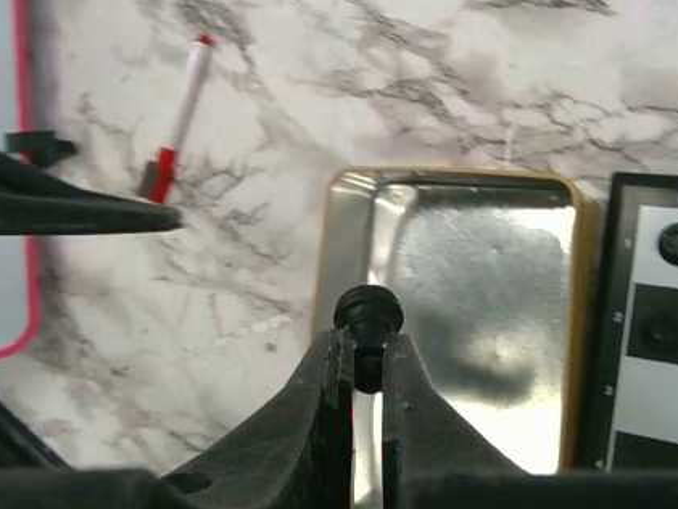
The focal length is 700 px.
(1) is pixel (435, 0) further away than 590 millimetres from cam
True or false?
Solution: False.
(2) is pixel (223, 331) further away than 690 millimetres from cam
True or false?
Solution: False.
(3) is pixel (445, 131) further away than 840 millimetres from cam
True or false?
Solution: False.
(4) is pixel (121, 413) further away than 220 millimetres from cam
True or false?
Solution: True.
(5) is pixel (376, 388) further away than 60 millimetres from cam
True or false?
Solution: True.
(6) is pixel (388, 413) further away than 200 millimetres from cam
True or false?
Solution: False.
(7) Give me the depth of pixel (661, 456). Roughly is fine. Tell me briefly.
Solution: I'd say 278 millimetres.
